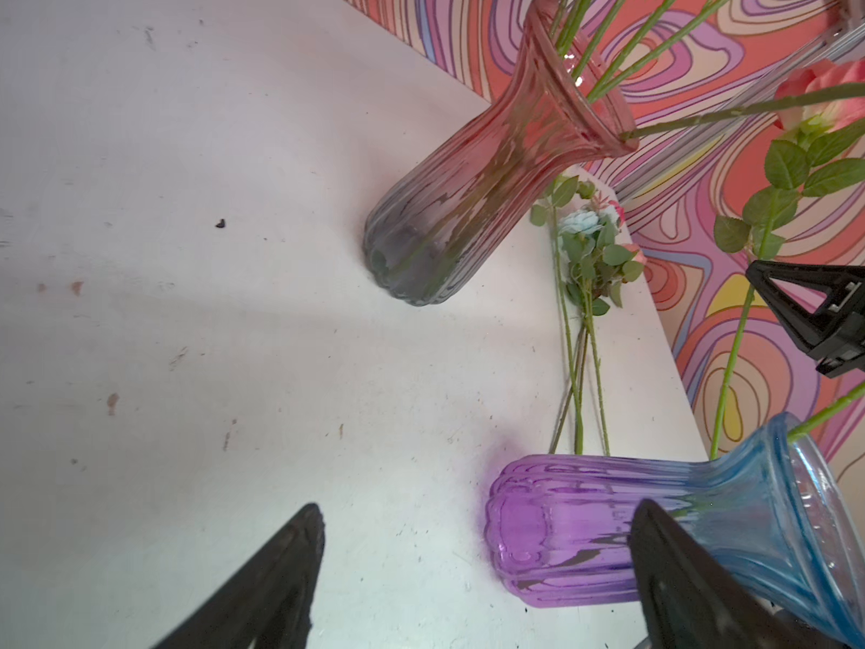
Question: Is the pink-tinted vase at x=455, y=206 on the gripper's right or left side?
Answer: Left, I think.

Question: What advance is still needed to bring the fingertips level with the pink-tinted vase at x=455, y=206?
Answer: It's 0.207 metres.

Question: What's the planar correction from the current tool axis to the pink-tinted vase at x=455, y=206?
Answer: It's 0.011 metres left and 0.038 metres up in the gripper's frame.

